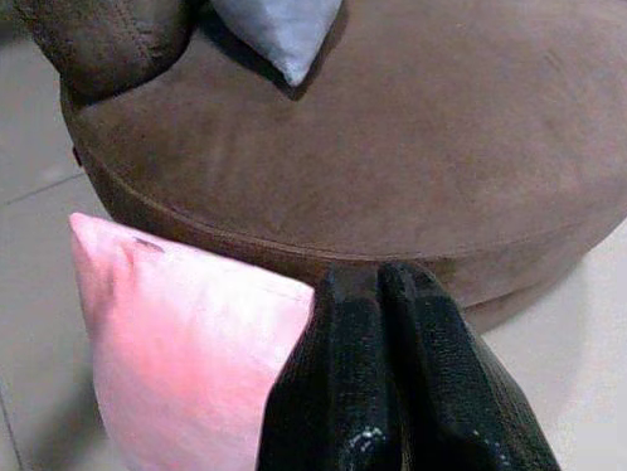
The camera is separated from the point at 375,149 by 45.5 centimetres.
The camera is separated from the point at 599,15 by 59.3 centimetres.
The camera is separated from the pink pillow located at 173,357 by 42.5 centimetres.
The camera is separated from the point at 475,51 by 52.6 centimetres.
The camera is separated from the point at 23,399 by 71.6 centimetres.
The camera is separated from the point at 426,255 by 44.7 centimetres.
